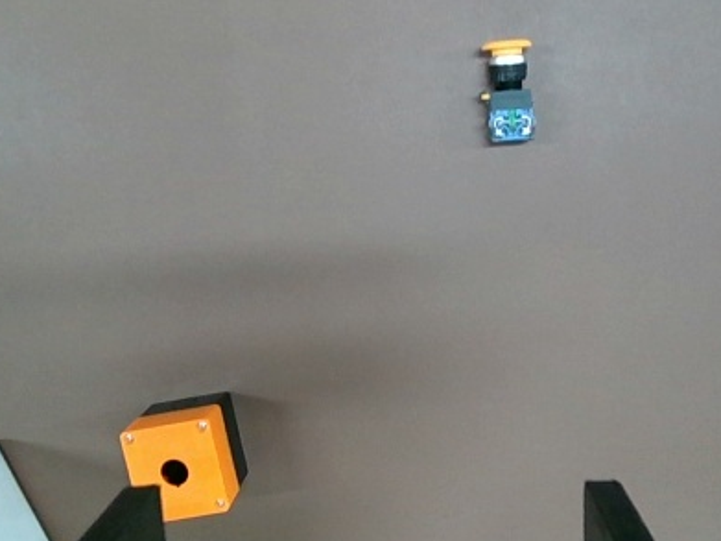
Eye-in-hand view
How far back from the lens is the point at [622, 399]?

0.591 m.

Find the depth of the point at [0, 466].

0.639 m.

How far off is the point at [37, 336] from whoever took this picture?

0.631 m.

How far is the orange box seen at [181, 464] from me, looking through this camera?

0.589 m.

